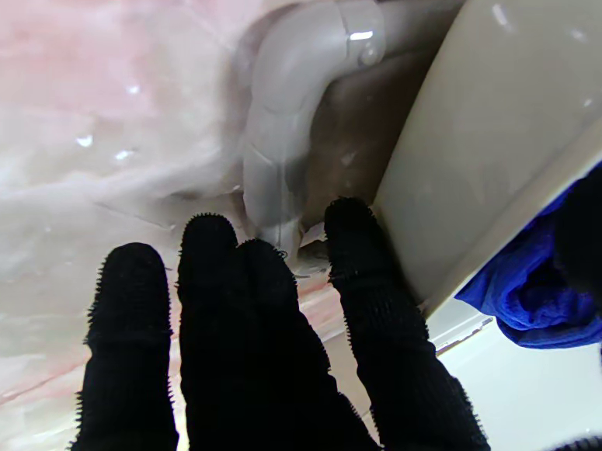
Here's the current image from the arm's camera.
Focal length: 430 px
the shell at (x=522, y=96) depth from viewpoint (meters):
0.080
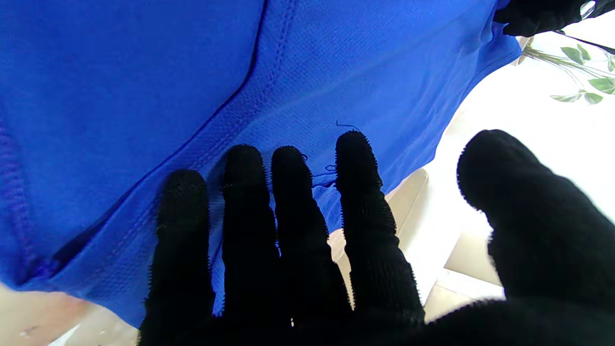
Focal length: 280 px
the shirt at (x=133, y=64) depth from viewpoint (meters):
0.087
